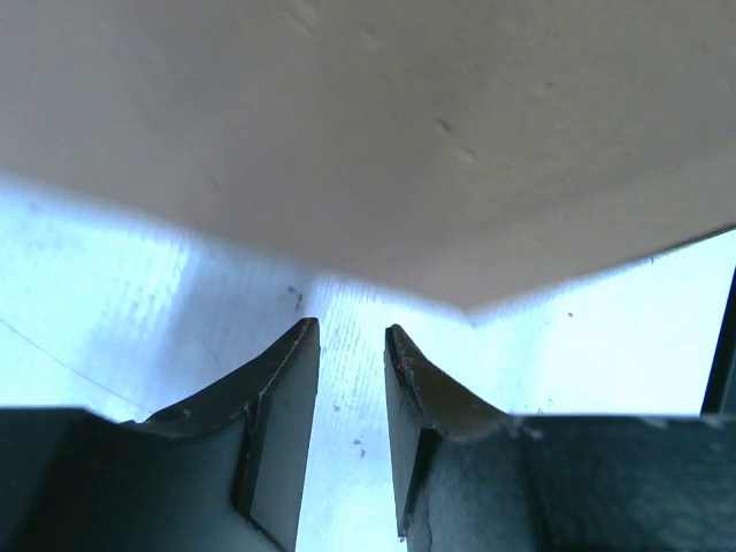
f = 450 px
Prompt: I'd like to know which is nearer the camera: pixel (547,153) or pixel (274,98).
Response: Pixel (274,98).

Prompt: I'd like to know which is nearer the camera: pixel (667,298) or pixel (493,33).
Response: Pixel (493,33).

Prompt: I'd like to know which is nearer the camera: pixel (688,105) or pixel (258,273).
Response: Pixel (258,273).

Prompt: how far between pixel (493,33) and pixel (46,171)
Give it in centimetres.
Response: ~21.2 cm.

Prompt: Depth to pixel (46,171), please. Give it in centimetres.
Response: ~17.4 cm.

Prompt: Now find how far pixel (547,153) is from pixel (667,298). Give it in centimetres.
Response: ~11.8 cm.

